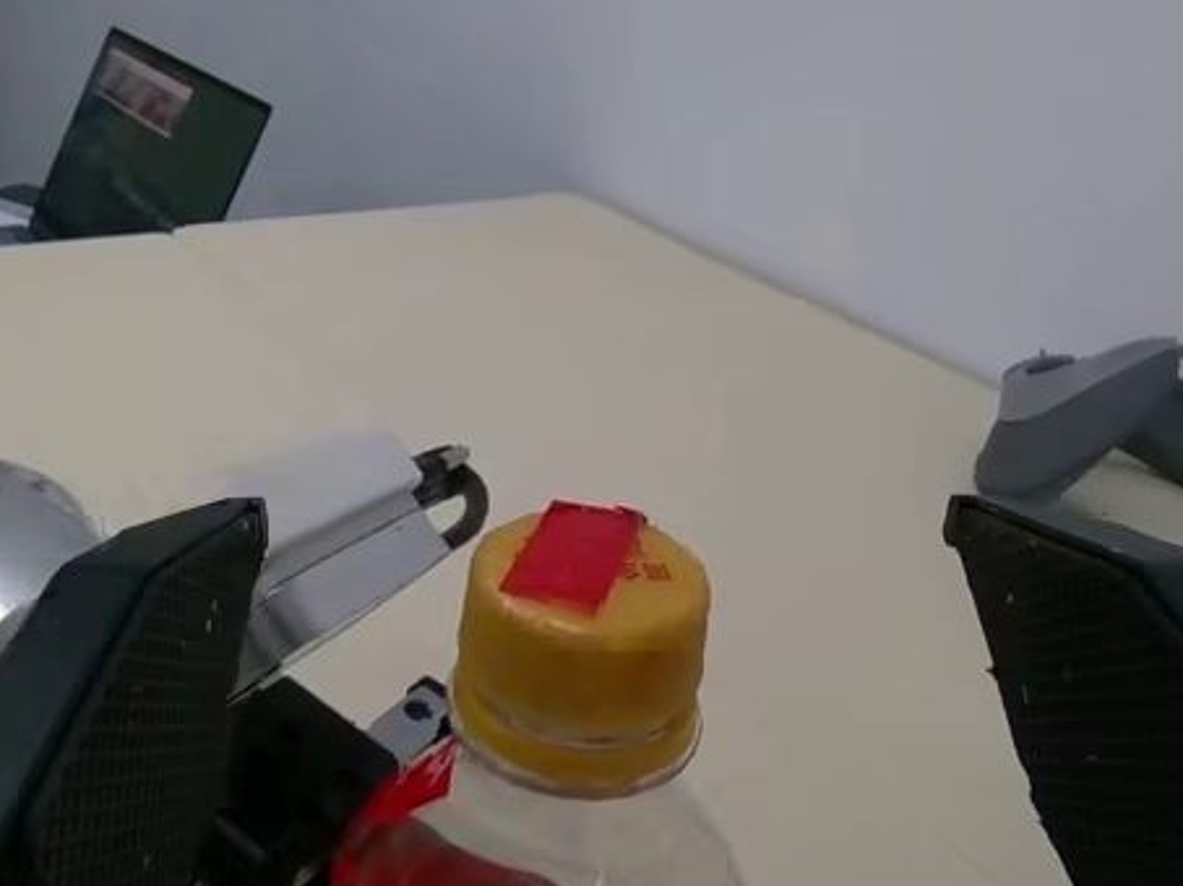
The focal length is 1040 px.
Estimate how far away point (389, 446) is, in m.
0.18
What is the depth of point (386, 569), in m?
0.17
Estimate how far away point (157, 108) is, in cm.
86.7
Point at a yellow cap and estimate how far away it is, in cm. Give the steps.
Pixel: (579, 694)
Endpoints: (459, 645), (701, 663)
Size in pixels = √((701 − 459)² + (663 − 645)²) = 243 px
Real size ≈ 2.6 cm
Depth = focal length × real size / size in pixels = 1040 × 2.6 / 243 = 11.1 cm
